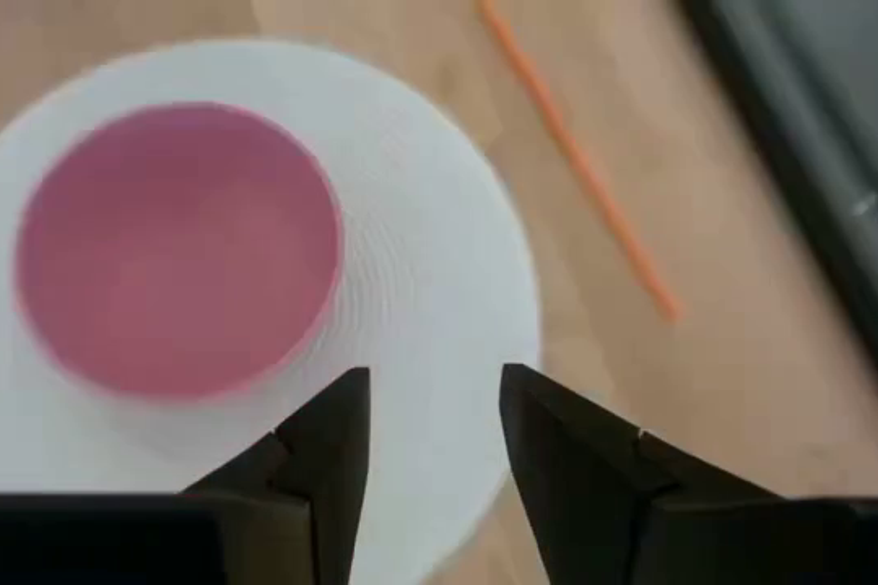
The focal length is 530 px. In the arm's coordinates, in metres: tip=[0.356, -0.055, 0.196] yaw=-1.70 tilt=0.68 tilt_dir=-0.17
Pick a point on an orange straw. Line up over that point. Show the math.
Orange straw: at (522, 65)
Going straight down, the gripper lands at: (390, 437)
Error right in the image: about 0.093 m
Error up in the image: about 0.255 m
Image right, in the arm's axes = (cos(yaw), sin(yaw)) = (cos(-1.70), sin(-1.70)) = (-0.129, -0.992)
Image up, in the arm's axes = (-sin(yaw), cos(yaw)) = (0.992, -0.129)
Move = error right * image right + error up * image up = 0.093 * (-0.129, -0.992) + 0.255 * (0.992, -0.129) = (0.241, -0.125) m
Target = tip + move = (0.356, -0.055) + (0.241, -0.125) = (0.597, -0.180) m
Distance to move = sqrt(0.241^2 + (-0.125)^2) = 0.271 m
Lined up already (within 0.02 m)? 0.271 >= 0.02, so no
